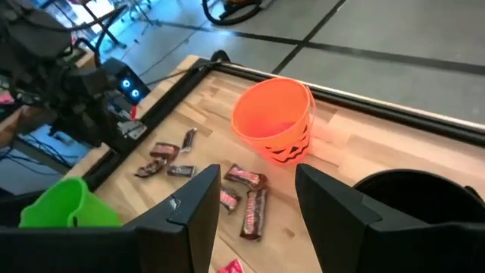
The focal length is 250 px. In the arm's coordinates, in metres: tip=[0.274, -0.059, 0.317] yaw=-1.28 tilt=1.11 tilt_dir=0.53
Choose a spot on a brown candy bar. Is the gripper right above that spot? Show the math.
Brown candy bar: at (251, 230)
Spot straight below the gripper: below the image
Gap right in the image ≈ -0.135 m
Gap up in the image ≈ 0.093 m
Image right, in the arm's axes = (cos(yaw), sin(yaw)) = (cos(-1.28), sin(-1.28)) = (0.287, -0.958)
Image up, in the arm's axes = (-sin(yaw), cos(yaw)) = (0.958, 0.287)
Move = gap right * image right + gap up * image up = -0.135 * (0.287, -0.958) + 0.093 * (0.958, 0.287) = (0.050, 0.156) m
Target = tip + move = (0.274, -0.059) + (0.050, 0.156) = (0.324, 0.097) m
Length of the move = sqrt(0.050^2 + 0.156^2) = 0.164 m
Lined up (within 0.02 m)? 0.164 >= 0.02, so no
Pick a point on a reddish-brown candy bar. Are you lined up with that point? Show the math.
Reddish-brown candy bar: at (229, 199)
Spot straight below the gripper: below the image
Gap right in the image ≈ -0.176 m
Gap up in the image ≈ 0.155 m
Image right, in the arm's axes = (cos(yaw), sin(yaw)) = (cos(-1.28), sin(-1.28)) = (0.287, -0.958)
Image up, in the arm's axes = (-sin(yaw), cos(yaw)) = (0.958, 0.287)
Move = gap right * image right + gap up * image up = -0.176 * (0.287, -0.958) + 0.155 * (0.958, 0.287) = (0.098, 0.213) m
Target = tip + move = (0.274, -0.059) + (0.098, 0.213) = (0.372, 0.154) m
Length of the move = sqrt(0.098^2 + 0.213^2) = 0.234 m
Lined up (within 0.02 m)? 0.234 >= 0.02, so no
